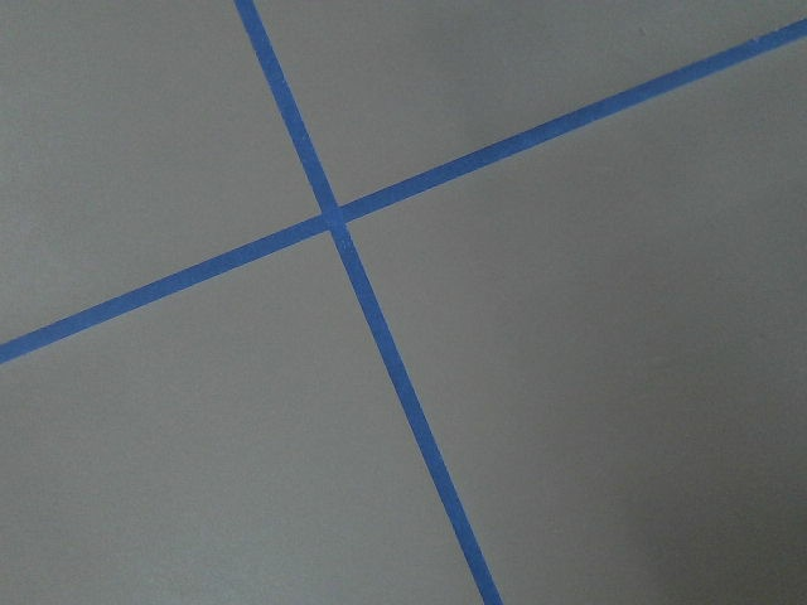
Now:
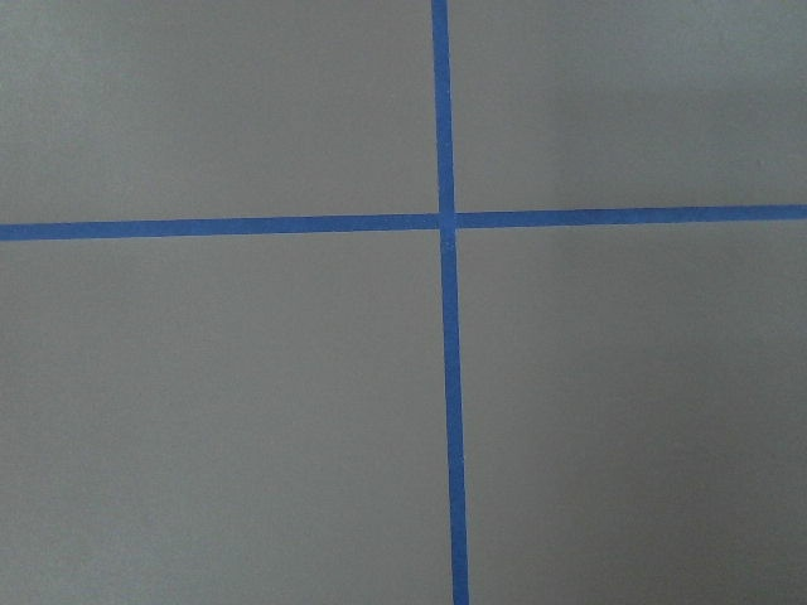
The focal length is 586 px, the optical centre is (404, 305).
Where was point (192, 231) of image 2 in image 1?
[77, 327]
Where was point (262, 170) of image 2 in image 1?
[123, 238]
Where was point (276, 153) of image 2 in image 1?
[130, 214]
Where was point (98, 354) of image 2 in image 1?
[34, 484]
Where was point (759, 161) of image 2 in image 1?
[642, 30]
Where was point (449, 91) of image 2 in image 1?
[284, 80]
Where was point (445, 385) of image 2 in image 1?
[395, 387]
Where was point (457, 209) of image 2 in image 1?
[339, 203]
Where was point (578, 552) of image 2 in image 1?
[592, 505]
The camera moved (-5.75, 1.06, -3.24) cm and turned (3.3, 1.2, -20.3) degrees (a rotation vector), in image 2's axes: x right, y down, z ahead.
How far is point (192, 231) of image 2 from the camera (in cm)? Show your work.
Match in image 1: (77, 327)
Lens distortion: small
With the camera's turn undone = (77, 327) rotated by (-3.3, -1.2, 20.3) degrees = (69, 242)
Shift in x = 69 - 192 = -123 px
Pixels from centre = 69 - 404 = -335 px
Depth = (focal length * move right - pixels from centre * move ahead) / shift = (586 * (-5.75) - (-335) * (-3.24)) / (-123) = (-3369.5 - 1085.4) / (-123) = -4454.9 / (-123) = 36.2 cm
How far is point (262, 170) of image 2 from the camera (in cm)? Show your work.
Match in image 1: (123, 238)
Lens distortion: small
With the camera's turn undone = (123, 238) rotated by (-3.3, -1.2, 20.3) degrees = (146, 176)
Shift in x = 146 - 262 = -116 px
Pixels from centre = 146 - 404 = -258 px
Depth = (focal length * move right - pixels from centre * move ahead) / shift = (586 * (-5.75) - (-258) * (-3.24)) / (-116) = (-3369.5 - 835.92) / (-116) = -4205.42 / (-116) = 36.3 cm
